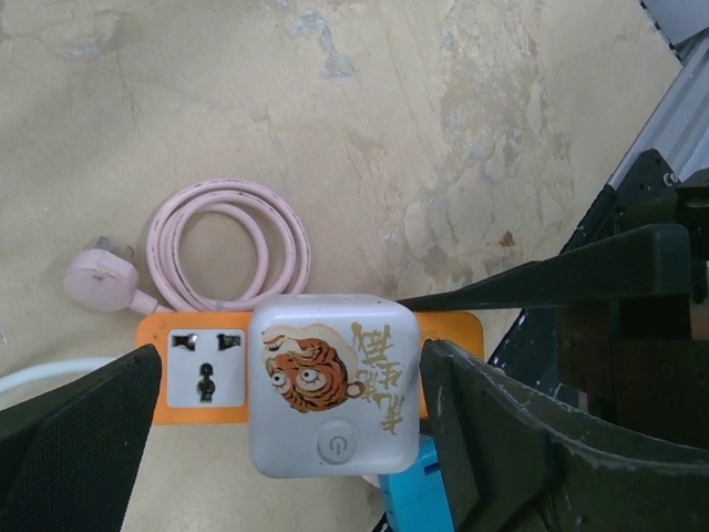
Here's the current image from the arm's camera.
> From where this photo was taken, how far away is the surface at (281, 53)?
Estimated at 34.0 centimetres.
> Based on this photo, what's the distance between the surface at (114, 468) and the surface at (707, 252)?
Best guess: 40.4 centimetres.
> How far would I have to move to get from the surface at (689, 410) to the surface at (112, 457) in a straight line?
16.1 centimetres or so.
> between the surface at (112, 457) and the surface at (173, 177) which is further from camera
the surface at (173, 177)
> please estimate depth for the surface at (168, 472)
Somewhere near 27.4 centimetres.
